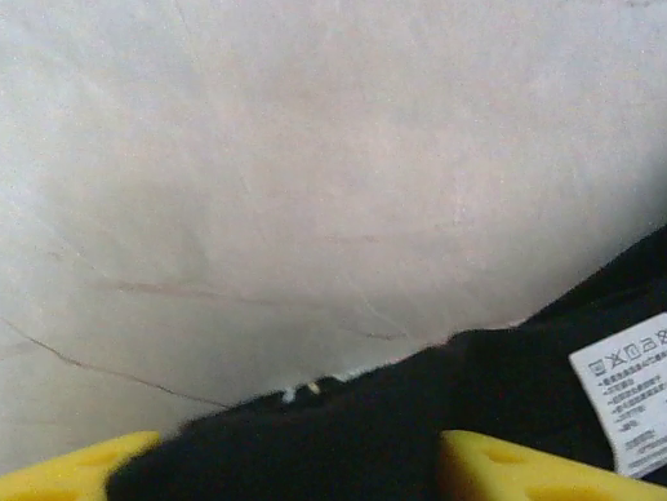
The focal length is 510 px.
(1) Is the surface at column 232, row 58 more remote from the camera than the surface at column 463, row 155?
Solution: No.
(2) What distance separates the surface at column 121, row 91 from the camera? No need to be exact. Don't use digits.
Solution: Ten centimetres.
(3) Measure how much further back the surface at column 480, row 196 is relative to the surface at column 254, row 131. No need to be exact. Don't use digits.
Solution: Two centimetres.
